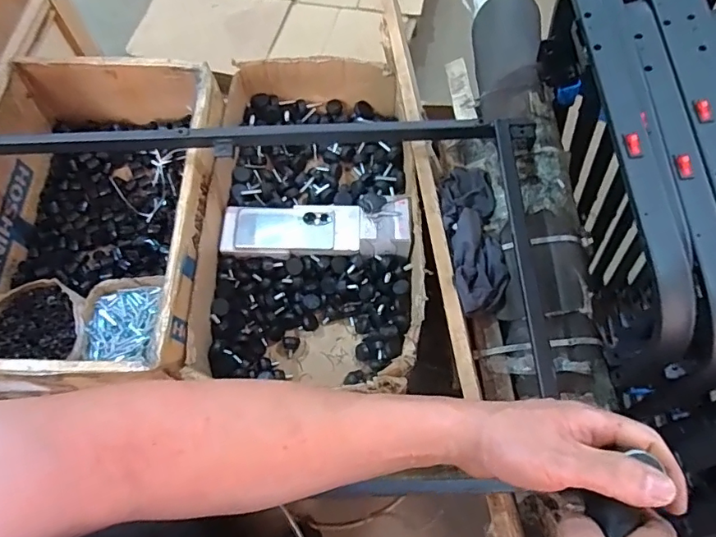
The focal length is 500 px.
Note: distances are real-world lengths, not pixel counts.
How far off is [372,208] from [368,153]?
19.4 centimetres

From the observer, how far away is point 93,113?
35.86 inches

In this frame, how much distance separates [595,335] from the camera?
634mm

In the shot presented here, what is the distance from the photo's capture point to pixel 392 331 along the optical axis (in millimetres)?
780

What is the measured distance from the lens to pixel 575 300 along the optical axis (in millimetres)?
647

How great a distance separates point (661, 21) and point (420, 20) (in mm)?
1486

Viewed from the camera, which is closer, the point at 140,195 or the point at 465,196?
the point at 465,196

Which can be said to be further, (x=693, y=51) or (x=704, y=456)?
(x=693, y=51)

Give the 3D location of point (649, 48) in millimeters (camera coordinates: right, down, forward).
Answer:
(332, -250, 579)

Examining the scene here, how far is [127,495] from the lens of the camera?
31.7 cm

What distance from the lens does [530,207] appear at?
2.315 ft

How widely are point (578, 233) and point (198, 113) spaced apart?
1.973 feet

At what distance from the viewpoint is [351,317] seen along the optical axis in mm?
821

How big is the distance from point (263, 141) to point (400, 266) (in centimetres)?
28.7

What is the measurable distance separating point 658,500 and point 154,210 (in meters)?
0.825

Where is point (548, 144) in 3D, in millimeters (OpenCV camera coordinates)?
(282, -185, 753)

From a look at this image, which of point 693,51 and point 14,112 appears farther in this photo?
point 14,112

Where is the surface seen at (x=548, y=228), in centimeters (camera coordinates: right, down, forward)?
(26.1, -5.4, 69.3)

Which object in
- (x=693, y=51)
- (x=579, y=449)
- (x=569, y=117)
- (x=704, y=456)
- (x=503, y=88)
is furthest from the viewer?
(x=569, y=117)

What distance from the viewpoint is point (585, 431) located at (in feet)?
1.200

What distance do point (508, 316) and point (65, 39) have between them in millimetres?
1314

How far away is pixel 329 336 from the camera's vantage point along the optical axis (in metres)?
0.819

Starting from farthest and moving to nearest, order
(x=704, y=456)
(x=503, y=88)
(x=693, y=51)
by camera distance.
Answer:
(x=503, y=88) > (x=693, y=51) > (x=704, y=456)
